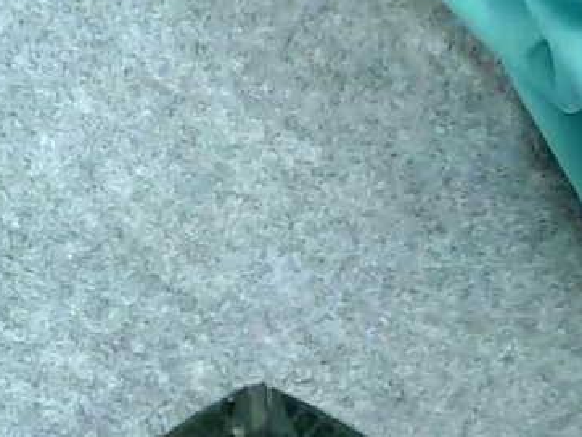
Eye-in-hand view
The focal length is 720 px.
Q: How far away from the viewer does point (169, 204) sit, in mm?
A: 215 mm, roughly.
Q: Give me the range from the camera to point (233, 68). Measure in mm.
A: It's about 206 mm away.
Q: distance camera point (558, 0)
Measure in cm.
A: 17 cm or so.
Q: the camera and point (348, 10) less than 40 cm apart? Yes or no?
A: yes
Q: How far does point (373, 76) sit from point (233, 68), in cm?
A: I'd say 4 cm.
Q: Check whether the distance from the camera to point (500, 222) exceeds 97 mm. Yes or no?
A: yes
